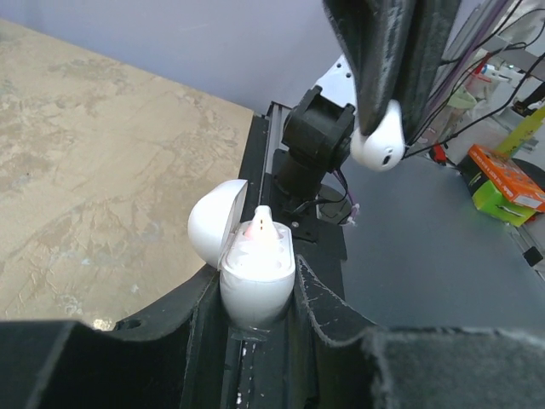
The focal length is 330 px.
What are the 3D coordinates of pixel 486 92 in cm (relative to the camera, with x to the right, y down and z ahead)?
(51.7, -28.4, 81.2)

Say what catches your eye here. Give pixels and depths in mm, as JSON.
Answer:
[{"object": "case", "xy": [256, 276], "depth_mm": 98}, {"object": "seated bud", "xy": [263, 223], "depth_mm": 116}]

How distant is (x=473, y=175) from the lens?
0.748 metres

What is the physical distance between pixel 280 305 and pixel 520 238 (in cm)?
74.8

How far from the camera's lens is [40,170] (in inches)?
14.65

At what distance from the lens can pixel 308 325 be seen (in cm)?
7.4

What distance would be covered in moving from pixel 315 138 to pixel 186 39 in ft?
1.331

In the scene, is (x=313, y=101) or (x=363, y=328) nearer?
(x=363, y=328)

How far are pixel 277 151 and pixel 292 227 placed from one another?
18.3 cm

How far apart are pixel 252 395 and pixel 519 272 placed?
0.533 m

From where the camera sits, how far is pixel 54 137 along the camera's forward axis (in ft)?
1.374

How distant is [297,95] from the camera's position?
70.2 cm

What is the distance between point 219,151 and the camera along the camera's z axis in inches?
20.86

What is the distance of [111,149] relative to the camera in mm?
440

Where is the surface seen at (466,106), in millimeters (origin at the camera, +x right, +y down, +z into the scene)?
(421, -224, 735)

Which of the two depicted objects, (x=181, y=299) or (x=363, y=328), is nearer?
(x=363, y=328)

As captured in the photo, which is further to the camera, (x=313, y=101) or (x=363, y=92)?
(x=313, y=101)

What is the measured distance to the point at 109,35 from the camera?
639 millimetres
